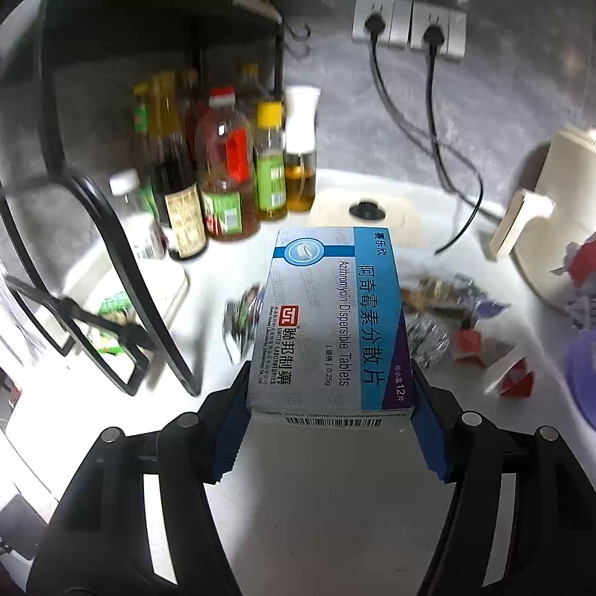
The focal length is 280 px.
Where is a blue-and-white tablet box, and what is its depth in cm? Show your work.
Position in the image: (329, 321)
Opposite edges: (258, 327), (405, 327)
Apparent span = 405 − 258 = 147 px
True span ≈ 6.2 cm
Distance = focal length × true span / apparent span = 280 × 6.2 / 147 = 11.8 cm
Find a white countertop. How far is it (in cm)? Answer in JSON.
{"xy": [329, 481], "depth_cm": 17.9}
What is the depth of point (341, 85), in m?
0.364
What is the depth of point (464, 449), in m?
0.064
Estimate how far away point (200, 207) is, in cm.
33.7
